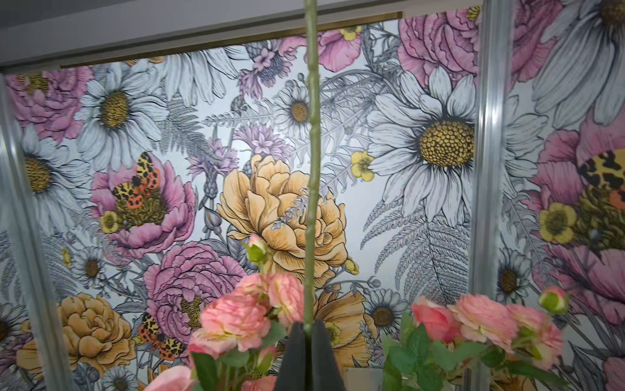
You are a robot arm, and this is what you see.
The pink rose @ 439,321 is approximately 4.3 centimetres in width.
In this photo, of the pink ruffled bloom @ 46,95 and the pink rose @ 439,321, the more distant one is the pink ruffled bloom.
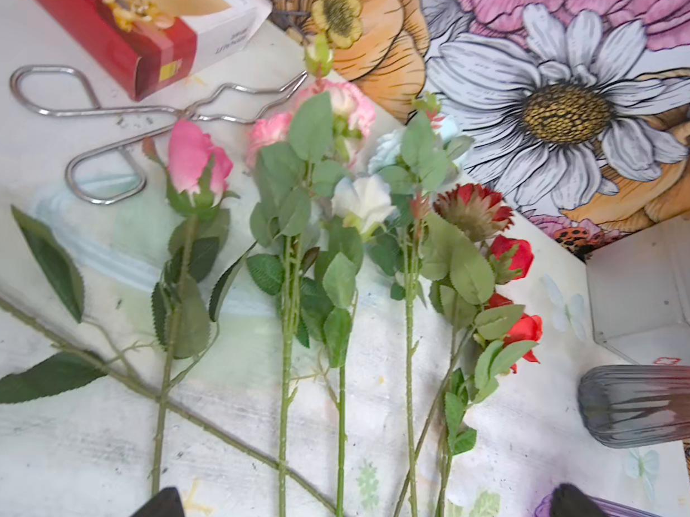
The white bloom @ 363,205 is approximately 4.8 centimetres in width.
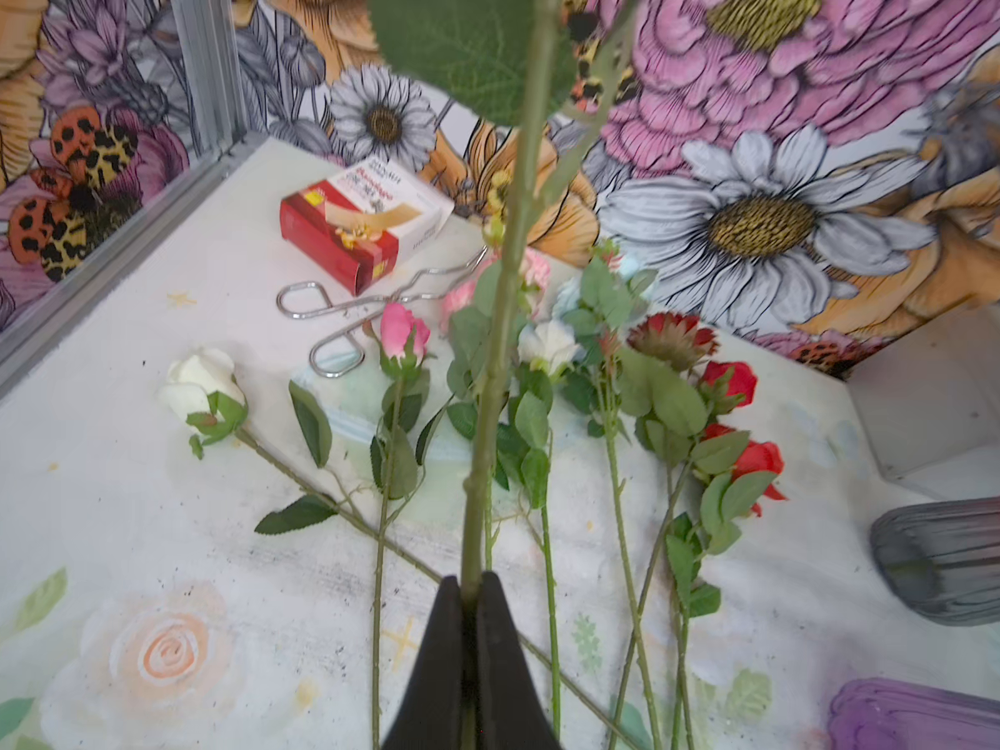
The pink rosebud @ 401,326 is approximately 4.3 centimetres in width.
